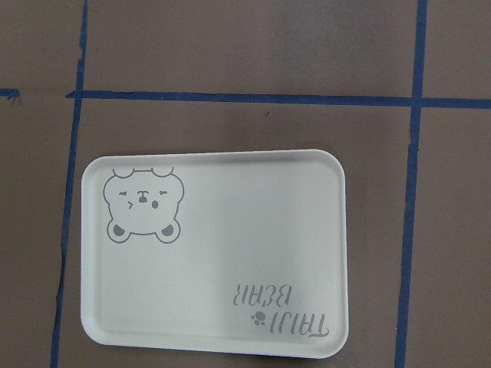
Could you tell me the width of the tray? [cm] Digits only.
Answer: 31
